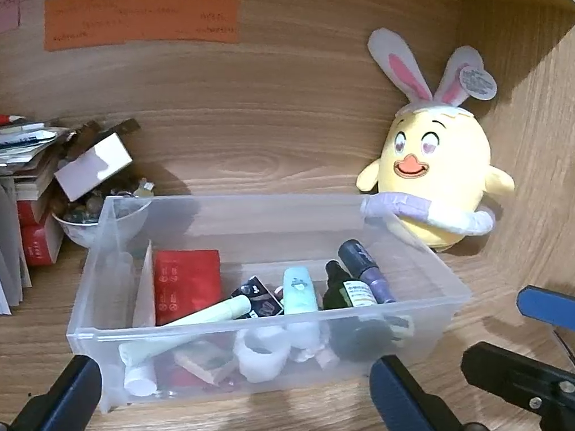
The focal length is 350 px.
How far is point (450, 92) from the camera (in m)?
0.337
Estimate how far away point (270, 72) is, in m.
0.359
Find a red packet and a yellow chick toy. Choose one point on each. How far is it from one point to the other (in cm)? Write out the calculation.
Red packet: at (187, 278), depth ≈ 28.3 cm
Yellow chick toy: at (433, 173), depth ≈ 32.8 cm
Gap across the image ≈ 27.8 cm
Depth gap = 32.8 − 28.3 = 4.5 cm
Distance = √(gap across the image² + depth gap²) = √(27.8² + 4.5²) = 28.2 cm
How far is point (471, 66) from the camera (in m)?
0.320
